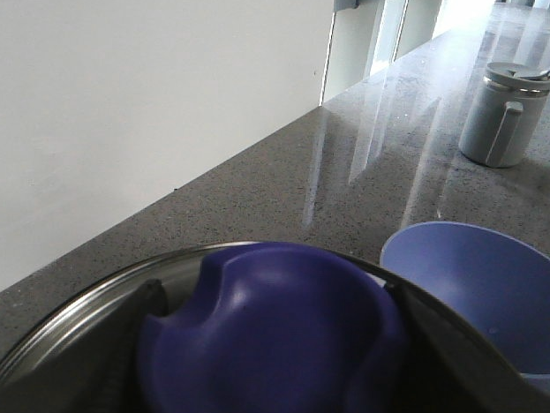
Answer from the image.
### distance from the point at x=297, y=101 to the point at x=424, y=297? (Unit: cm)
About 59.1 cm.

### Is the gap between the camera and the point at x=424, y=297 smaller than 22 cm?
Yes.

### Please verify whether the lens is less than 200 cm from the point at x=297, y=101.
Yes.

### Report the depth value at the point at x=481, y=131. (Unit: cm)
59.1 cm, roughly.

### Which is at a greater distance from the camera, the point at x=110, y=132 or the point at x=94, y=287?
The point at x=110, y=132 is the more distant one.

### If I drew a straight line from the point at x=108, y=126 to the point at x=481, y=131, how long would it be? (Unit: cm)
My estimate is 47.6 cm.

